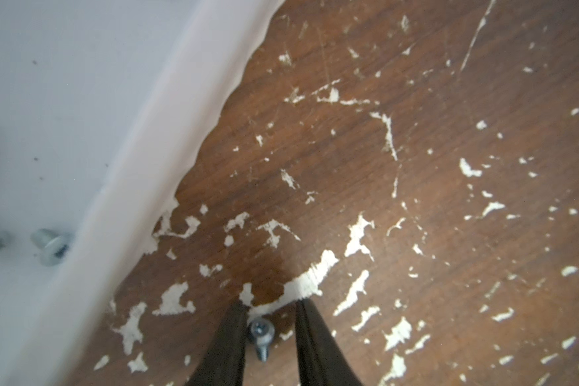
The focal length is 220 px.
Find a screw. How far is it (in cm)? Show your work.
Pixel: (47, 240)
Edge pixels: (43, 264), (52, 231)
Size in pixels = √((52 − 43)² + (264 − 231)²) = 34 px
Actual size ≈ 1.2 cm
Distance from the camera = focal length × actual size / size in pixels = 220 × 1.2 / 34 = 7.8 cm
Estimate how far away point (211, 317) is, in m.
0.096
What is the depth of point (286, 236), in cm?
9.6
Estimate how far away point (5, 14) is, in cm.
7.5
